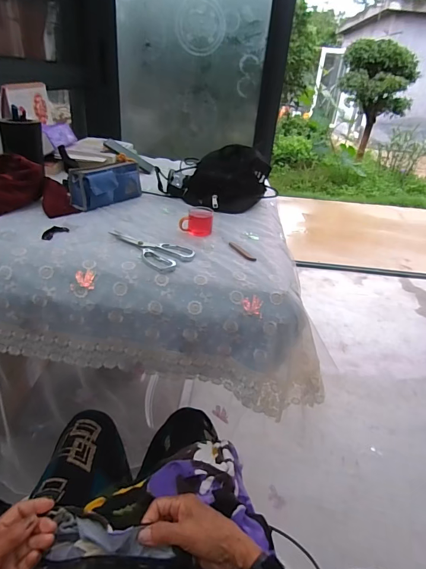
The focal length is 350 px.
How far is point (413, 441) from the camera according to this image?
1.250 m

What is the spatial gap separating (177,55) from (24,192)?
1507mm

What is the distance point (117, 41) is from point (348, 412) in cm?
206.7

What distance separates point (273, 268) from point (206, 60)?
5.463 ft

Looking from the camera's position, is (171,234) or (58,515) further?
(171,234)

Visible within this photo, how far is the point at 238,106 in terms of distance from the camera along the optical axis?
1.982 metres

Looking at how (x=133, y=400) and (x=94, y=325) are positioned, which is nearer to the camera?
(x=94, y=325)

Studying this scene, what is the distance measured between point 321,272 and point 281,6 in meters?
1.447

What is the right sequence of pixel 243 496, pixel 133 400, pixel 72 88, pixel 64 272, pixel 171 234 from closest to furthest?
pixel 243 496
pixel 64 272
pixel 171 234
pixel 133 400
pixel 72 88

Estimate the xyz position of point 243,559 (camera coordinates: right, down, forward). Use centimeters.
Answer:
(3.4, 30.8, 39.8)

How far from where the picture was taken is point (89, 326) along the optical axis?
609 millimetres

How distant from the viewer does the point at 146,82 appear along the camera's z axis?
6.466 ft

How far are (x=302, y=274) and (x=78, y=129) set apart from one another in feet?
5.186

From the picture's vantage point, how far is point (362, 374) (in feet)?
4.939

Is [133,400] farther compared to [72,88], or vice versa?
[72,88]

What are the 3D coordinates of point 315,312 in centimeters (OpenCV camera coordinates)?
(54.8, 15.0, 188.0)

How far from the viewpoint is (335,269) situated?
7.614 feet

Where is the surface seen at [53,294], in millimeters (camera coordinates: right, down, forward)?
(-269, 17, 591)

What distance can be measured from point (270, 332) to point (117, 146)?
2.869 feet

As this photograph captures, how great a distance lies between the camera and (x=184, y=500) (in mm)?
453

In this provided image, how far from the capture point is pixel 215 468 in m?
0.515

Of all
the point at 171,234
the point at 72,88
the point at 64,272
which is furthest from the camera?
the point at 72,88

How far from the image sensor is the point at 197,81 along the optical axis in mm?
1946
